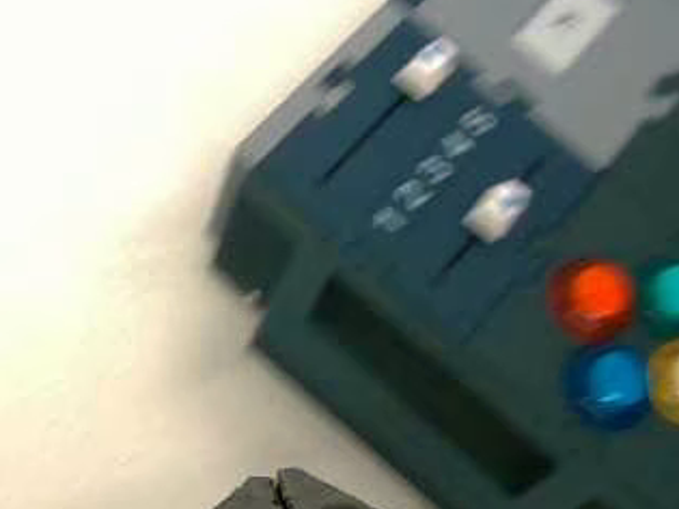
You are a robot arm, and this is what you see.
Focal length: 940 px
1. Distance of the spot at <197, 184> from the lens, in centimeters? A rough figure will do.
approximately 44 cm
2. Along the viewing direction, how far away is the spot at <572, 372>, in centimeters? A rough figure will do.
approximately 35 cm
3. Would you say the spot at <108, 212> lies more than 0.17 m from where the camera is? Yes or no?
yes
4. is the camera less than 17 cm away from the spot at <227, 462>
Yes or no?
no
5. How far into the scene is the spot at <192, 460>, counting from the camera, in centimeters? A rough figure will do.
approximately 38 cm
